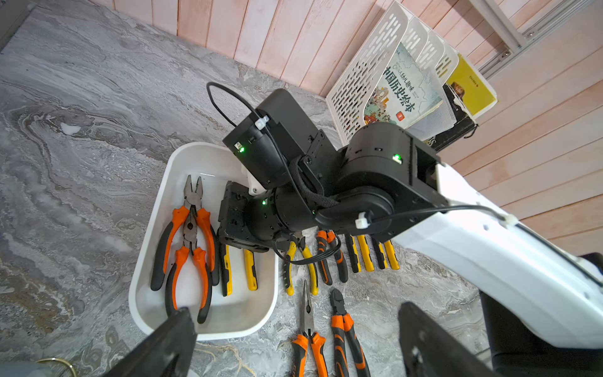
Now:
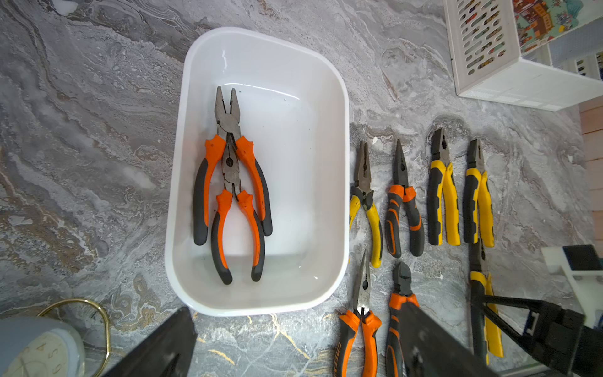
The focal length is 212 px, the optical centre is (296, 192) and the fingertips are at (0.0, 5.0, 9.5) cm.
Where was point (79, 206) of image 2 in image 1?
[61, 271]
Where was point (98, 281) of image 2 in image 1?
[71, 338]
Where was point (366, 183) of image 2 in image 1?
[298, 232]
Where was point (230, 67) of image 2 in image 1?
[196, 162]
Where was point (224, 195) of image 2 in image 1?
[182, 250]
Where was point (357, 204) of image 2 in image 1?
[294, 247]
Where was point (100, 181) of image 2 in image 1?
[83, 249]
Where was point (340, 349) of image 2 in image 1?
[296, 371]
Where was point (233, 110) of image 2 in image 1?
[198, 190]
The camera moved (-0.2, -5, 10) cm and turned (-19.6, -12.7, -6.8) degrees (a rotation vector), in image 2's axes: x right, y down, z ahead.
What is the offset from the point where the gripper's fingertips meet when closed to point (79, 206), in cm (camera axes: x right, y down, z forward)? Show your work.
In image 1: (61, 271)
Lens distortion: small
Without the rotation = (61, 271) rotated by (19.6, 12.7, 6.8) degrees = (150, 169)
Parallax in x = 150 − 79 = 71 px
Pixels from centre = 150 − 296 = -146 px
Depth = (focal length × move right − pixels from centre × move ahead) ÷ parallax = (212 × (-0.2) − (-146) × 10) ÷ 71 = (-42.4 − (-1460)) ÷ 71 = 1417.6 ÷ 71 = 20.0 cm
Right of the camera ≈ -20.6 cm
Down from the camera ≈ 1.2 cm
Offset = (right, down, depth) − fingertips = (-20.6, 1.2, 20.0) − (0.0, 5.0, 9.5) = (-20.6, -3.8, 10.5) cm
Would the fingertips close on that exact spot? no
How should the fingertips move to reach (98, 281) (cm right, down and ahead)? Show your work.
In image 1: (71, 338)
Lens distortion: small
Without the rotation = (71, 338) rotated by (19.6, 12.7, 6.8) degrees = (164, 217)
Parallax in x = 164 − 98 = 66 px
Pixels from centre = 164 − 296 = -132 px
Depth = (focal length × move right − pixels from centre × move ahead) ÷ parallax = (212 × (-0.2) − (-132) × 10) ÷ 66 = (-42.4 − (-1320)) ÷ 66 = 1277.6 ÷ 66 = 19.4 cm
Right of the camera ≈ -18.2 cm
Down from the camera ≈ 7.6 cm
Offset = (right, down, depth) − fingertips = (-18.2, 7.6, 19.4) − (0.0, 5.0, 9.5) = (-18.2, 2.6, 9.9) cm
Would the fingertips close on that exact spot? no
